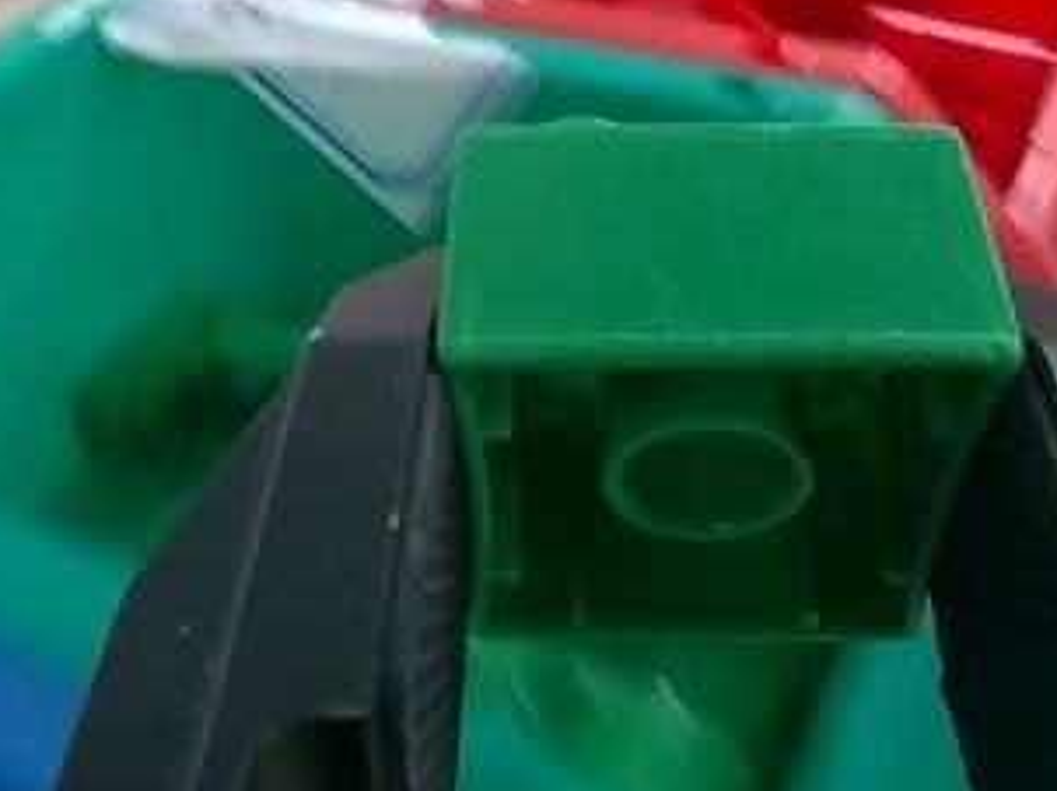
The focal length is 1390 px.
the green block seen at (729,344) z distance from camera:
3 inches
